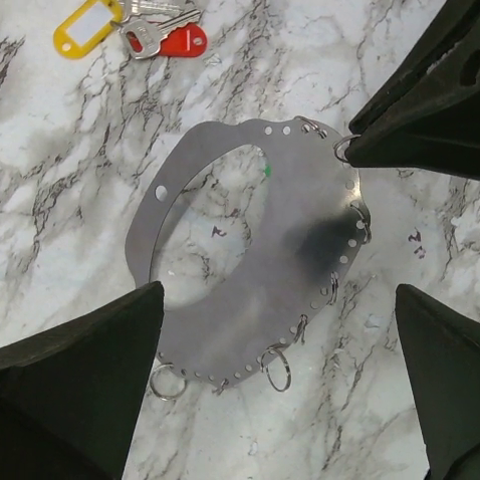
Relative to the gripper in the camera image, which side does the yellow tag at pixel 86,27 occupy, right or left?
Left
Nudging the red-tagged key at pixel 187,42 sideways with fingers on its left side in the camera's view: away from the gripper or toward the gripper?
Toward the gripper
Which sits closer to the frame's right border: the red-tagged key at pixel 187,42 or the yellow tag at pixel 86,27?
The red-tagged key
